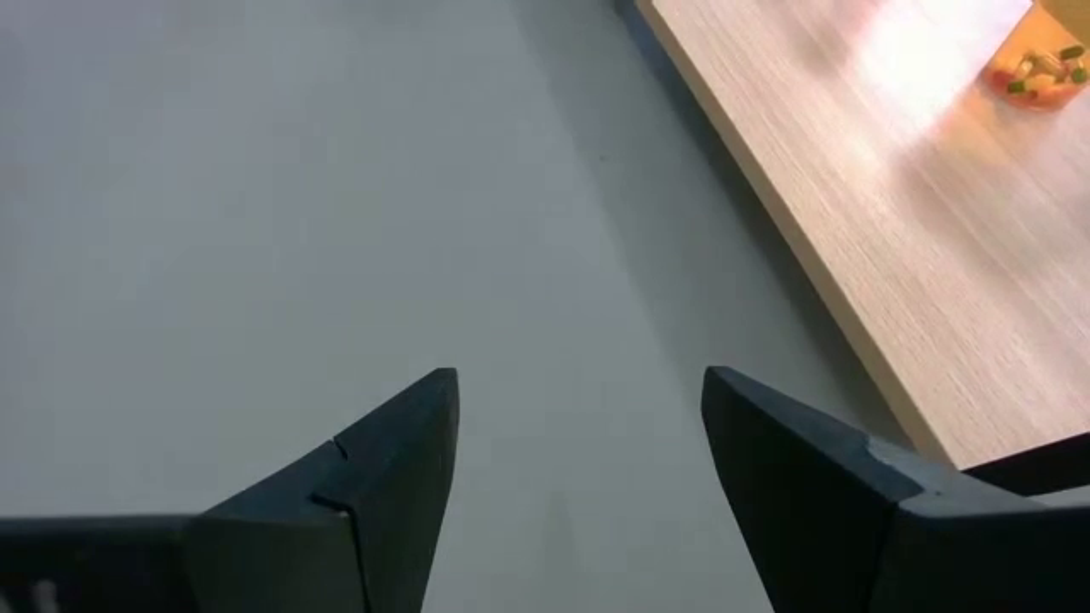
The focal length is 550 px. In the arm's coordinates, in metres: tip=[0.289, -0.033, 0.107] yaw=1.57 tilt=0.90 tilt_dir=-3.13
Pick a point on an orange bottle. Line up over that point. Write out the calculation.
Orange bottle: pixel (1039, 65)
Where the gripper would land: (576, 513)
Offset right in the picture ≈ 0.209 m
Offset up in the picture ≈ 0.176 m
Picture right, in the arm's axes = (cos(yaw), sin(yaw)) = (cos(1.57), sin(1.57)) = (0.001, 1.000)
Picture up, in the arm's axes = (-sin(yaw), cos(yaw)) = (-1.000, 0.001)
Move = offset right * picture right + offset up * picture up = 0.209 * (0.001, 1.000) + 0.176 * (-1.000, 0.001) = (-0.176, 0.209) m
Goal = tip + move = (0.289, -0.033) + (-0.176, 0.209) = (0.113, 0.176) m
Distance to move = sqrt((-0.176)^2 + 0.209^2) = 0.273 m
Lined up already (within 0.02 m)? 0.273 >= 0.02, so no
